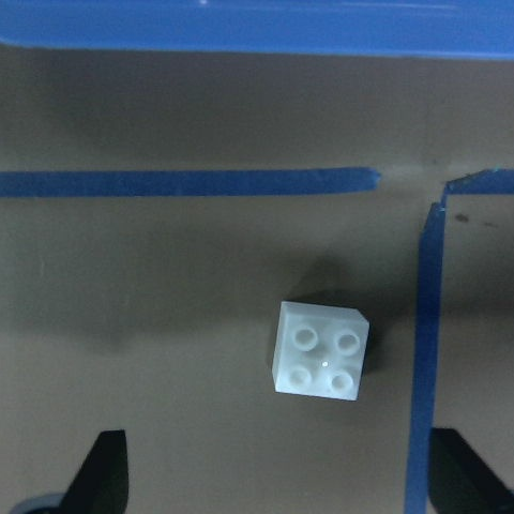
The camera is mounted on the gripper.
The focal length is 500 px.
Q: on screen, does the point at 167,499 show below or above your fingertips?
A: Below
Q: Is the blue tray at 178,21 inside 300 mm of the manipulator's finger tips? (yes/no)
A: Yes
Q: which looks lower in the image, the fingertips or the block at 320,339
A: The fingertips
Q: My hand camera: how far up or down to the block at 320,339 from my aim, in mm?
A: 25 mm up
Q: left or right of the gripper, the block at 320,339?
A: Right
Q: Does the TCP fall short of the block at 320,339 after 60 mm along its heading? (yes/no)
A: No
